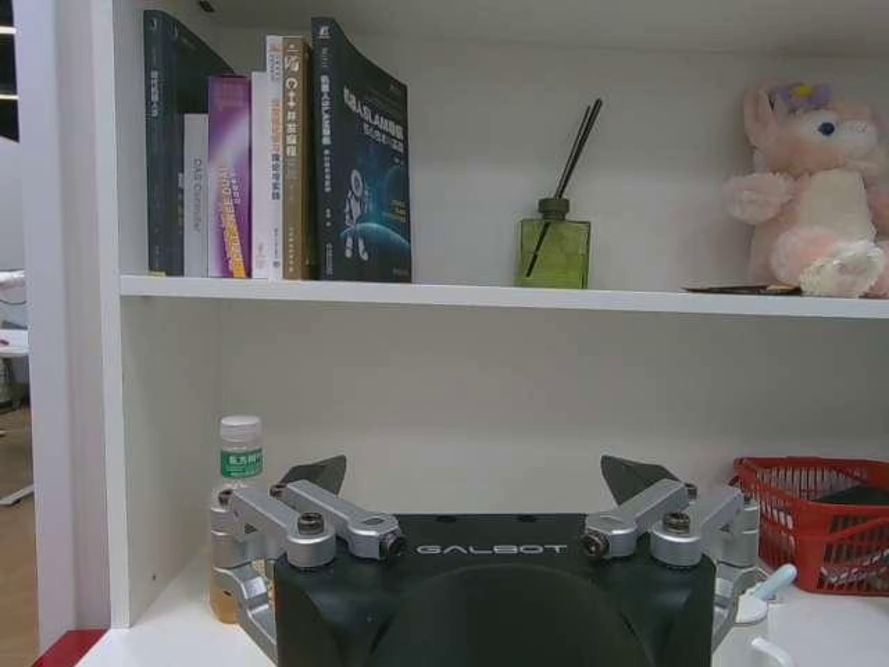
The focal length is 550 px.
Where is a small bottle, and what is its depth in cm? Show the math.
Position in the image: (553, 243)
Opposite edges: (520, 241), (589, 244)
Apparent span = √((589 − 520)² + (244 − 241)²) = 69 px
True span ≈ 9.0 cm
Depth = focal length × true span / apparent span = 550 × 9.0 / 69 = 71.7 cm
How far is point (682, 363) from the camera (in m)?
0.766
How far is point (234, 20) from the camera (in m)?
0.677
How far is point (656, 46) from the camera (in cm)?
70.5
